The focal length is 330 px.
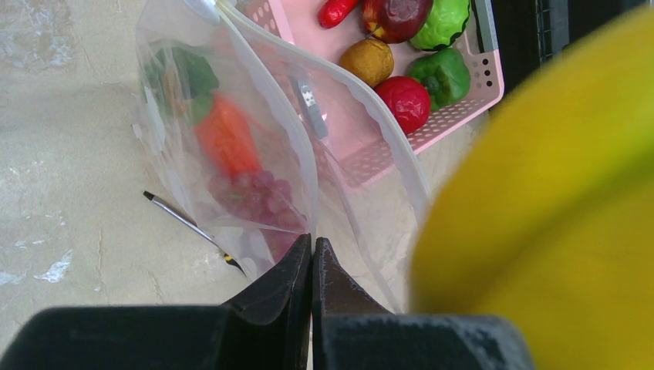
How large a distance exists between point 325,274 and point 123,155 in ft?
0.891

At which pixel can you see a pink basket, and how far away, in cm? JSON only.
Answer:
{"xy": [462, 116], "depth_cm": 42.7}

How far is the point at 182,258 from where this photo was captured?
32.9cm

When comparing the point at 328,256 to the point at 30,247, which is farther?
the point at 30,247

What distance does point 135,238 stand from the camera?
0.304 m

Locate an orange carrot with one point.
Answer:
(225,137)

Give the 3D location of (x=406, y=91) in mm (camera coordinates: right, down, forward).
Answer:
(85, -107, 375)

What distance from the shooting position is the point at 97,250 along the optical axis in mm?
289

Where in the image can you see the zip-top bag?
(254, 147)

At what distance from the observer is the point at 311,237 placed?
0.139m

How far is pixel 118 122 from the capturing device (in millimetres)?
286

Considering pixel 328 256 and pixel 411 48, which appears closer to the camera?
pixel 328 256

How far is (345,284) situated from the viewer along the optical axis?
0.293 feet

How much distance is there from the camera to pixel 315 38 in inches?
14.92

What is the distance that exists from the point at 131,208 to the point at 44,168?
7.0 cm

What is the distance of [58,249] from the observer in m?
0.274

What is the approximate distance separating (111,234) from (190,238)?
6.8 cm

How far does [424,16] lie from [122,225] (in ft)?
1.222

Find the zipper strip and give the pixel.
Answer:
(347, 75)

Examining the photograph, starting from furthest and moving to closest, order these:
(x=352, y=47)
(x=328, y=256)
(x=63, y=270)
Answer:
1. (x=352, y=47)
2. (x=63, y=270)
3. (x=328, y=256)

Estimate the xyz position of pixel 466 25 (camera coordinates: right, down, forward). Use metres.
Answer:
(0.181, -0.214, 0.440)
